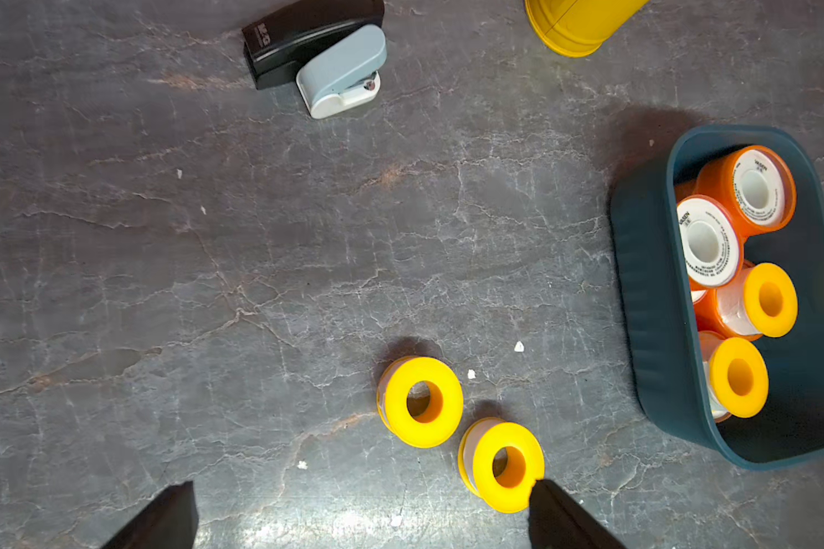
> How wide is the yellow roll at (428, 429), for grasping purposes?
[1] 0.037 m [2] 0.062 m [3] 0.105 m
[2] 0.062 m
